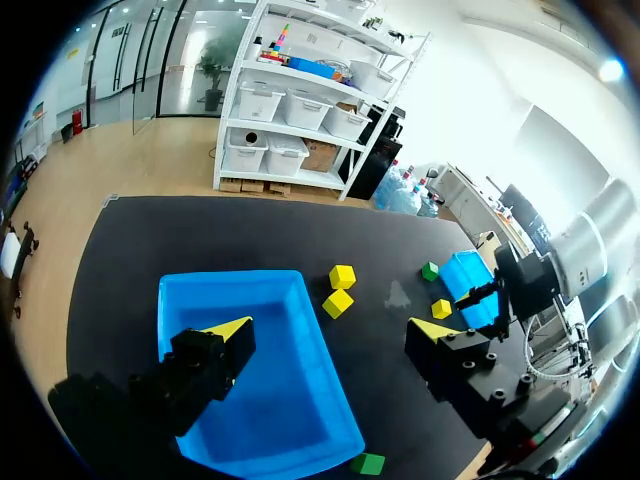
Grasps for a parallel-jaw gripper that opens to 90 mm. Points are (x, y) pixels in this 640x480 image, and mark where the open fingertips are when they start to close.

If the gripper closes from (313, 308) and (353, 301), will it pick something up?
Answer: Yes

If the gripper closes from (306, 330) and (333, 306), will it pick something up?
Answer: No

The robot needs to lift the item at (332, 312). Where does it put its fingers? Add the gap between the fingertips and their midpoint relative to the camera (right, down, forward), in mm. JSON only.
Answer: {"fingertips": [[324, 294], [347, 317]], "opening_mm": 51, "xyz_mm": [9, 95, 316]}

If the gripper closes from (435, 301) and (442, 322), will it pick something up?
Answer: Yes

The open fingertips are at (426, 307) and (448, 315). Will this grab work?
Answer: Yes

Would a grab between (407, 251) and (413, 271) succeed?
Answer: No

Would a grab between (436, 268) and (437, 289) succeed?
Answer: No

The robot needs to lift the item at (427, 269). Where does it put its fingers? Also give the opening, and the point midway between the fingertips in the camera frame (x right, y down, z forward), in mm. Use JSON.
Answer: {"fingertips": [[422, 262], [428, 282]], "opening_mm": 61, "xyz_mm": [229, 67, 466]}

